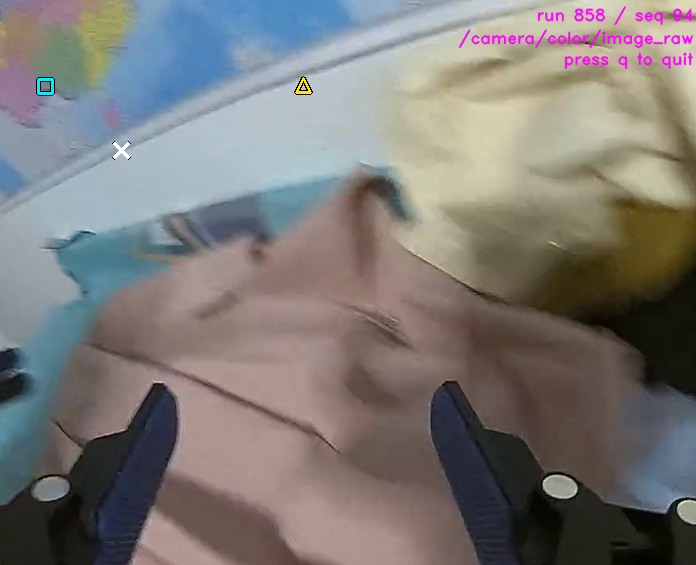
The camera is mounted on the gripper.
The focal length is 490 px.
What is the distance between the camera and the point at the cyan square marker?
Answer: I'd say 40.5 centimeters.
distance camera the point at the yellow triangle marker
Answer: Estimated at 33.6 centimeters.
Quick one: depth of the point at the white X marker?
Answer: About 44.9 centimeters from the camera.
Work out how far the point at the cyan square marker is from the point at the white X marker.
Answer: Roughly 11.4 centimeters.
